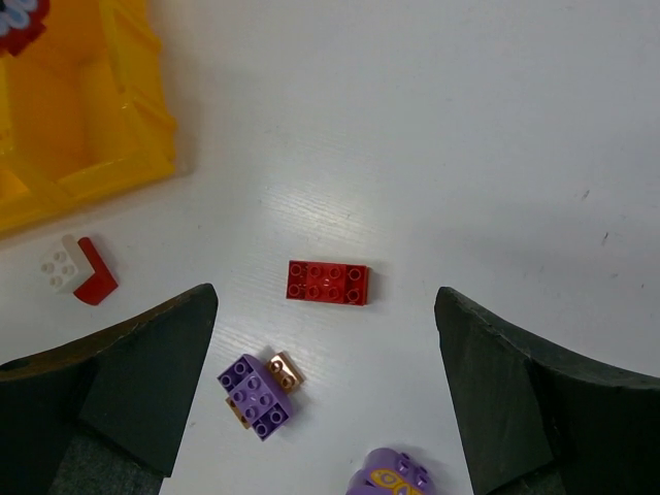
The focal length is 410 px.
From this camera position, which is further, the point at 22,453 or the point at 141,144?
the point at 141,144

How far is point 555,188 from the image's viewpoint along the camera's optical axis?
32.0 cm

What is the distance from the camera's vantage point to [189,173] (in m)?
0.39

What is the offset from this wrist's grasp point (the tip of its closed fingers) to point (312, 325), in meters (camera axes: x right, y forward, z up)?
(-0.016, 0.199, -0.050)

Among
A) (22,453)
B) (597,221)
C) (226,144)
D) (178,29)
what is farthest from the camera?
(178,29)

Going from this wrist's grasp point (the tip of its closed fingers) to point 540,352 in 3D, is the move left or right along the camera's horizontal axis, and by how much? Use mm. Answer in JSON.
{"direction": "right", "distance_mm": 49}

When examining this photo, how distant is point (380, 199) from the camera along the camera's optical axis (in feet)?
1.14

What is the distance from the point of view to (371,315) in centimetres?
33.9

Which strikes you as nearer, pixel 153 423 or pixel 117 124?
pixel 153 423

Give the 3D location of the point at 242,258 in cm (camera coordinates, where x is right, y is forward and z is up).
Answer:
(-8.6, 36.8, -1.2)

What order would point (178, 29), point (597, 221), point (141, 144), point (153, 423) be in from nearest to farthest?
point (153, 423), point (597, 221), point (141, 144), point (178, 29)

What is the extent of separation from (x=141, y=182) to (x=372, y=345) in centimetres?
25.5

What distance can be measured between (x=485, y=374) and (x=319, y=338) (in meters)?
0.26

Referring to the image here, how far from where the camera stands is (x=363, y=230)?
348 mm

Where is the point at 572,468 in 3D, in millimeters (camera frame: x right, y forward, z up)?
(38, 65, -36)

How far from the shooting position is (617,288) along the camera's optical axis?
0.996 feet

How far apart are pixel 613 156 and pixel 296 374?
1.016ft

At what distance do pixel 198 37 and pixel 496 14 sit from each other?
283mm

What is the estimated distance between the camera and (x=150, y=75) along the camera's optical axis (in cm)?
37.9

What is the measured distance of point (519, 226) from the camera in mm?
323

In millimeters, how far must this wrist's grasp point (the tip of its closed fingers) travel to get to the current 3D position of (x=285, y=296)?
212

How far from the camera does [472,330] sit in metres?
0.11

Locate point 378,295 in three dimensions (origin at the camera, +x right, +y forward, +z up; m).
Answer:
(0.035, 0.340, -0.042)

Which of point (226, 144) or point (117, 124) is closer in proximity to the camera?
point (226, 144)

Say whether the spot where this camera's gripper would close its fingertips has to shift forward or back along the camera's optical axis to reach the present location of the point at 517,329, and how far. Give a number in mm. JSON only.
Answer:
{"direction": "back", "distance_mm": 48}

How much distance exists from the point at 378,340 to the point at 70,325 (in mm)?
307

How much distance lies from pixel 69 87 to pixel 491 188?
43.0 centimetres
